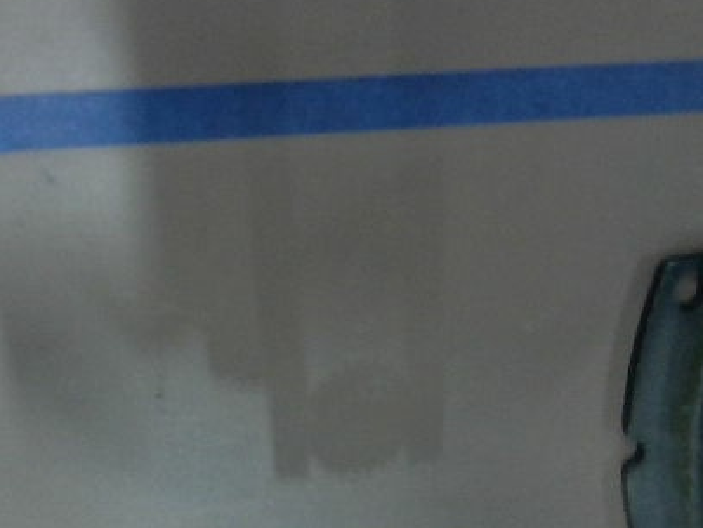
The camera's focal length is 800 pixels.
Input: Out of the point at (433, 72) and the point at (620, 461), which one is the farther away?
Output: the point at (620, 461)
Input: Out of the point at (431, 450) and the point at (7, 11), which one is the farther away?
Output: the point at (431, 450)
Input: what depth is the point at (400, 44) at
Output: 14.8 centimetres
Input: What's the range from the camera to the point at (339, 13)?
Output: 14.4 centimetres
